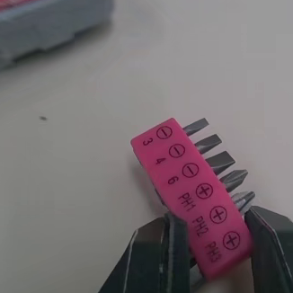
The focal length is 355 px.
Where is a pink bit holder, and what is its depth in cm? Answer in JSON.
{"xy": [195, 198], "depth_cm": 9.6}
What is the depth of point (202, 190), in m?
0.097
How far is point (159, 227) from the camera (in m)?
0.086
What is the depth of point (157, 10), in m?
0.162
